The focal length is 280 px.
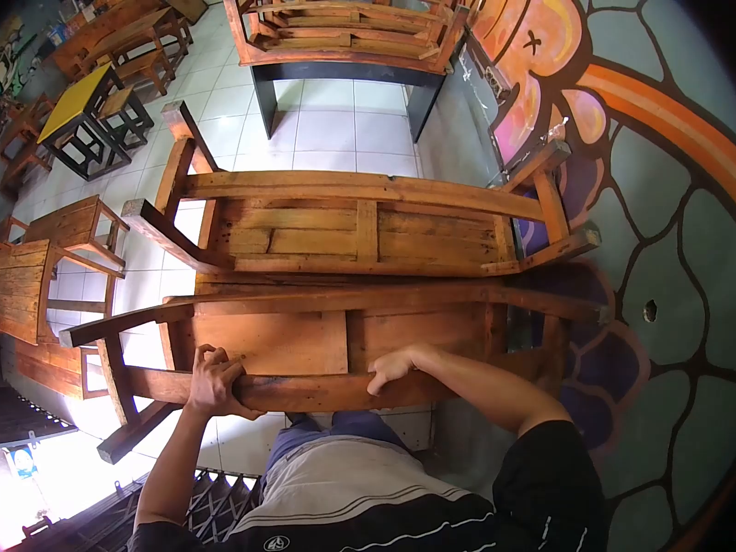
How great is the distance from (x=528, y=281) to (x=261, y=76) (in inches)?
64.19

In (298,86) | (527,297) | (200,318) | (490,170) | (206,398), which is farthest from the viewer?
(298,86)

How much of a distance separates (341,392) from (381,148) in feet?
5.755

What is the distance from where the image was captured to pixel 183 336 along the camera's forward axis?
2.170ft

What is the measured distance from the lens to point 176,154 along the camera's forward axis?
1.634 feet

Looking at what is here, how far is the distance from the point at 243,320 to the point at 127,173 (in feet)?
6.822

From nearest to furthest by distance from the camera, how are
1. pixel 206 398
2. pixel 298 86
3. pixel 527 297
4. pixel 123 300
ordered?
pixel 206 398 → pixel 527 297 → pixel 123 300 → pixel 298 86

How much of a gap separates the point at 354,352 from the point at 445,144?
1257 mm

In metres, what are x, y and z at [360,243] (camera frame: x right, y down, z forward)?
(-0.020, -0.092, 0.811)

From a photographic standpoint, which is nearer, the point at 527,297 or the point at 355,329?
the point at 527,297

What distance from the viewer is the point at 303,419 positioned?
4.236ft

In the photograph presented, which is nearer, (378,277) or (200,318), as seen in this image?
(200,318)

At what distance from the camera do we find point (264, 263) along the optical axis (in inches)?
28.32

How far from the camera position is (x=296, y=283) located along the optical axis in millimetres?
783

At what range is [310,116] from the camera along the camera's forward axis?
5.857 ft

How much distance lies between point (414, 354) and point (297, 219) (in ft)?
1.828

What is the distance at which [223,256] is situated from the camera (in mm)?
682

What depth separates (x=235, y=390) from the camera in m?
0.432

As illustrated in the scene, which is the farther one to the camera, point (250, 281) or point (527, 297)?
point (250, 281)

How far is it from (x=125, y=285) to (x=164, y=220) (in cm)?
158.8

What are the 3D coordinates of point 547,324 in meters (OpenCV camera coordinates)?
(0.368, 0.094, 0.486)

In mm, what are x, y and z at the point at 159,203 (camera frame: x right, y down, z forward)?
(-431, -157, 459)

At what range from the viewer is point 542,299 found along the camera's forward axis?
0.543 m
